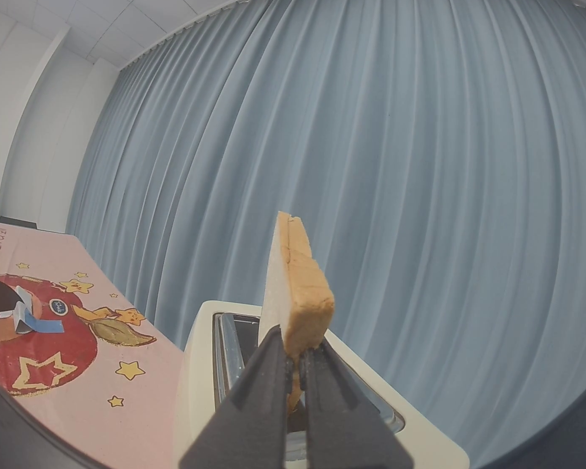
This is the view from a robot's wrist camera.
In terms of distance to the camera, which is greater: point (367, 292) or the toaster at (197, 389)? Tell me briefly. The more distant is point (367, 292).
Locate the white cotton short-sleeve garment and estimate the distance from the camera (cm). No white cotton short-sleeve garment in view, so I can't say.
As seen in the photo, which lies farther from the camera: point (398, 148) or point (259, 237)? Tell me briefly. point (259, 237)
